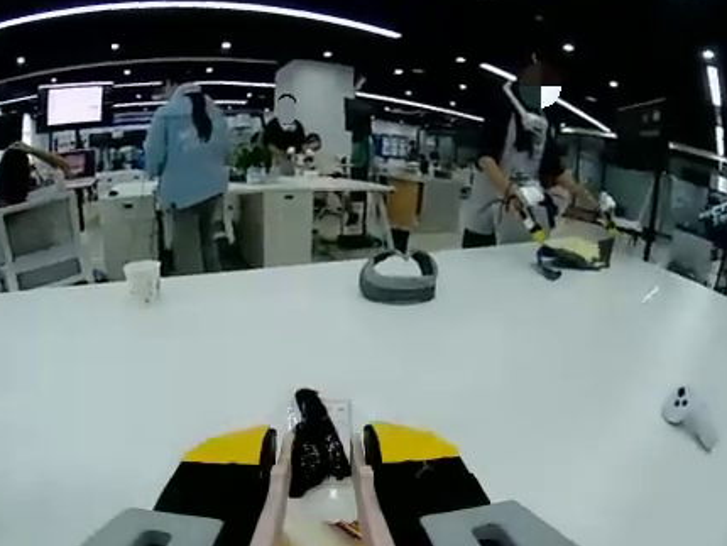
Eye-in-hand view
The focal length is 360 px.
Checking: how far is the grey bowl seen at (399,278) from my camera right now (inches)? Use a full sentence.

From the lens, the grey bowl seen at (399,278) is about 28.7 inches away.

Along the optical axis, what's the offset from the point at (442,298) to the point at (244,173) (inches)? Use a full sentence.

How much farther the point at (244,173) is than the point at (442,298) from the camera: 79.0 inches.

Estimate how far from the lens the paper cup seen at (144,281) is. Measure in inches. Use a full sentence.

The picture puts the paper cup seen at (144,281) at a depth of 22.4 inches.

